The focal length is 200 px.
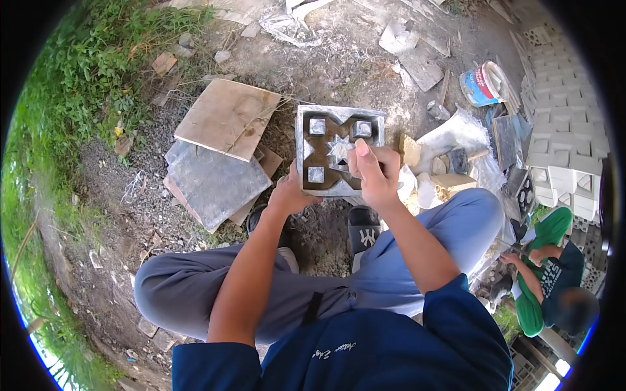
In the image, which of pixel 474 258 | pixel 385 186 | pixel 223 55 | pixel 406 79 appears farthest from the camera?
pixel 406 79

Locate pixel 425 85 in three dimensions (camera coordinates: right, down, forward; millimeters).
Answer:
(446, -445, 576)

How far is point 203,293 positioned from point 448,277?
42.3cm

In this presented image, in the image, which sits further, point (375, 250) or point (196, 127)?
point (375, 250)

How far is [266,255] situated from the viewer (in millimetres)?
333

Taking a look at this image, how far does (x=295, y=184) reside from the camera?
0.465 m

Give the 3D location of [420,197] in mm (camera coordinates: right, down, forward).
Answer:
(380, -17, 611)

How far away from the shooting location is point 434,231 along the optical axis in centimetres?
36.3

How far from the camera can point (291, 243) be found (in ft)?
2.143

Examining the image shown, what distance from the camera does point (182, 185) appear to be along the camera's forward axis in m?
0.518

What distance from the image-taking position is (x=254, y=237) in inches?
13.80

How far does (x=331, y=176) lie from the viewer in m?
0.550

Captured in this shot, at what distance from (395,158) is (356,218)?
397 millimetres

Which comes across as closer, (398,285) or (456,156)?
(398,285)

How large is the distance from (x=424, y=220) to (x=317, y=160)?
32.1cm

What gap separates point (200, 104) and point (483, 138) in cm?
112.0

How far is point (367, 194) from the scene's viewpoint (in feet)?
0.869

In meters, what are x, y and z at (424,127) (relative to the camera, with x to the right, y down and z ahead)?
(0.427, -0.278, 0.618)

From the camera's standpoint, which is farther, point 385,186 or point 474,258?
point 474,258

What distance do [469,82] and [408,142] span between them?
18.00 inches

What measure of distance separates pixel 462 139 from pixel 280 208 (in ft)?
2.580

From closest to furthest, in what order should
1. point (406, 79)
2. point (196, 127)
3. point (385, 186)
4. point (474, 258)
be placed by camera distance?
point (385, 186) < point (474, 258) < point (196, 127) < point (406, 79)

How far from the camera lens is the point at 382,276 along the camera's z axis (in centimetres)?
42.6
